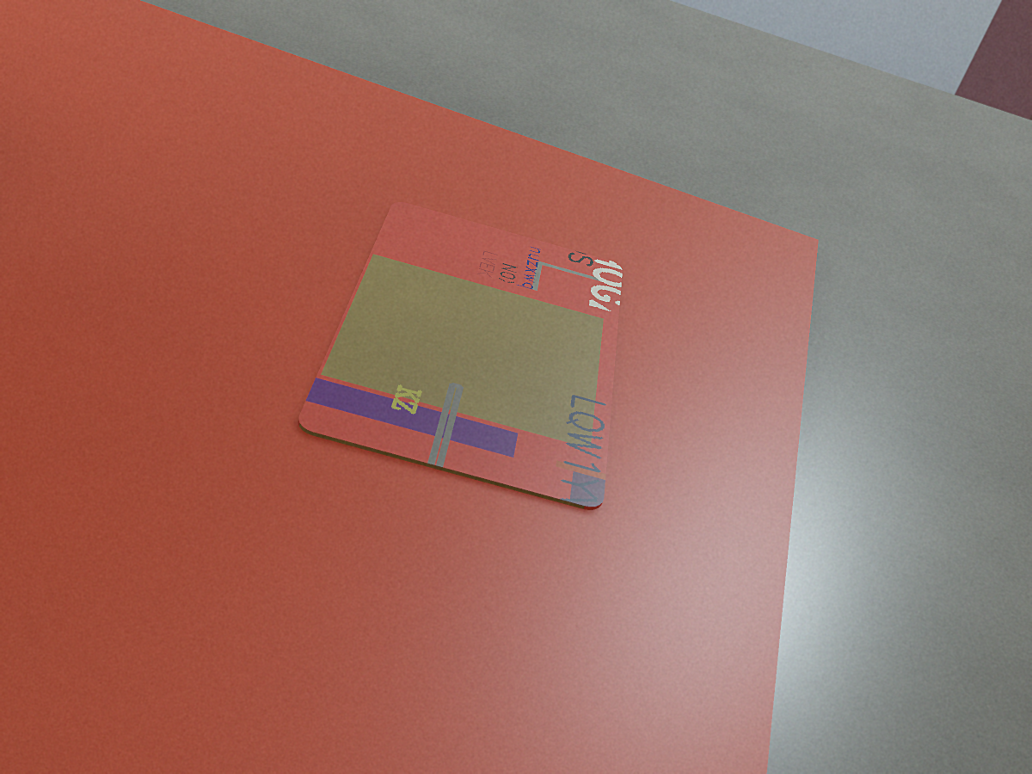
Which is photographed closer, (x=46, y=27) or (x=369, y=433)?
(x=369, y=433)

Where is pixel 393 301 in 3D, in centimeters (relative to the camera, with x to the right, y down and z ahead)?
(-2.4, -1.7, 23.9)

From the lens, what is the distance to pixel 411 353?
0.226 m

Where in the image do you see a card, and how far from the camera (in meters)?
[476,358], 0.231 meters

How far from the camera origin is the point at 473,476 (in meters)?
0.203

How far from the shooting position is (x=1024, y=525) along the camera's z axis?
0.784 feet

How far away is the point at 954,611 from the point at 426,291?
117 millimetres

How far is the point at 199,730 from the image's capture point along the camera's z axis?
0.152 m

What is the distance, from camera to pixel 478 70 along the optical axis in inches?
13.88

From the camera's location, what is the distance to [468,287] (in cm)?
25.0

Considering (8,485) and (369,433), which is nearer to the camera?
(8,485)

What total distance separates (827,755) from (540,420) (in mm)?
76

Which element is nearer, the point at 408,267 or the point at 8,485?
the point at 8,485

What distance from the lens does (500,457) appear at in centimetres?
20.9

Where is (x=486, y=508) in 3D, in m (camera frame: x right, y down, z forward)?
(-0.005, 0.020, 0.199)

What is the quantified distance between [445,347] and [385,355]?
1.3cm

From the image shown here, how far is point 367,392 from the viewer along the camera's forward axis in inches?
8.42

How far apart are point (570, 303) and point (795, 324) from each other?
2.18 inches
